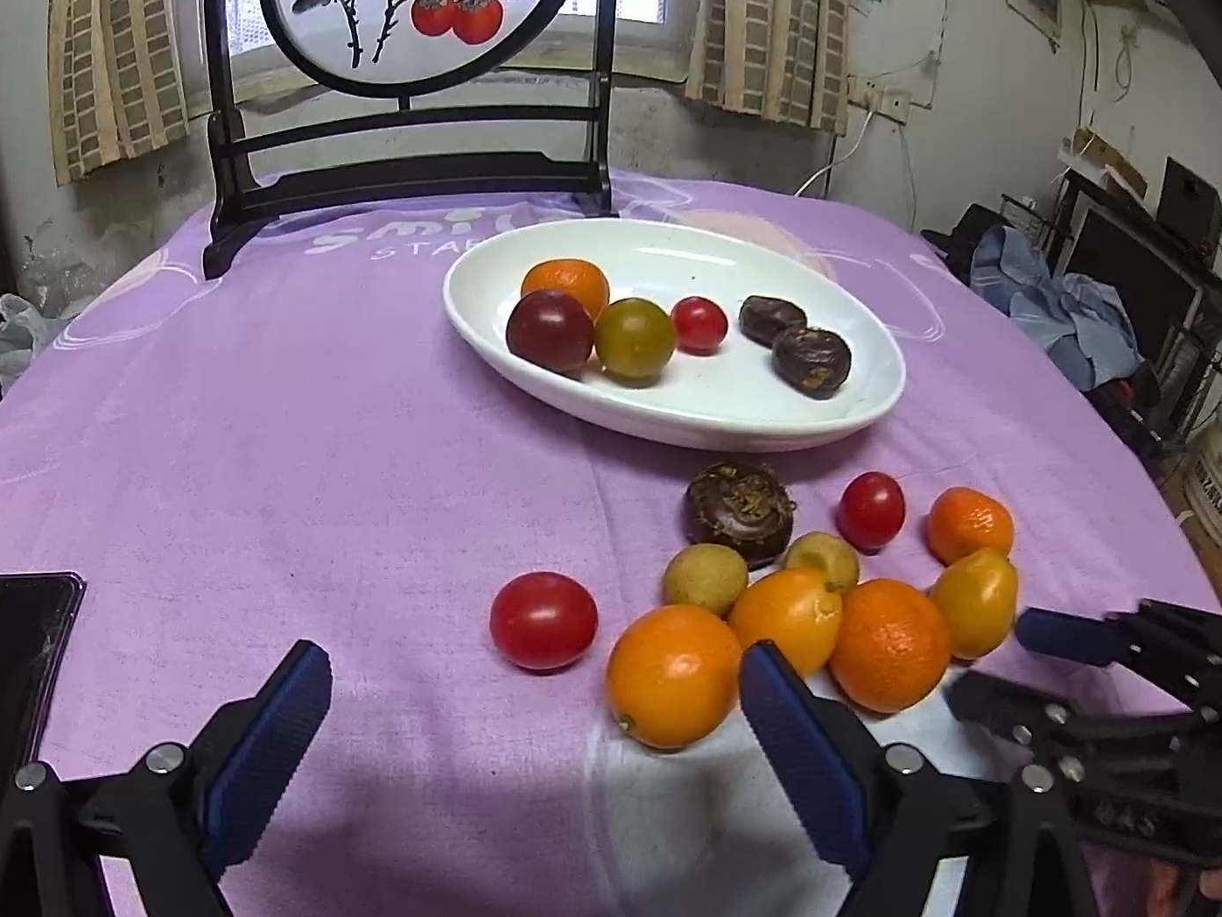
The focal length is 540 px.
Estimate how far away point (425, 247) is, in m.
0.35
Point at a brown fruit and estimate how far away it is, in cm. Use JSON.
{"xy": [739, 515], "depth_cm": 17.2}
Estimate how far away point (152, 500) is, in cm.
19.0
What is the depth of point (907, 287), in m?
0.37
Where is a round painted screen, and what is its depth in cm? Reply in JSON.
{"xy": [410, 75], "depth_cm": 33.6}
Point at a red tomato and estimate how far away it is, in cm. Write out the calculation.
Location: (544, 620)
Endpoints: (489, 622), (598, 622)
Apparent size = 598 − 489 = 109 px
Actual size ≈ 3.0 cm
Depth = focal length × actual size ÷ apparent size = 540 × 3.0 ÷ 109 = 14.9 cm
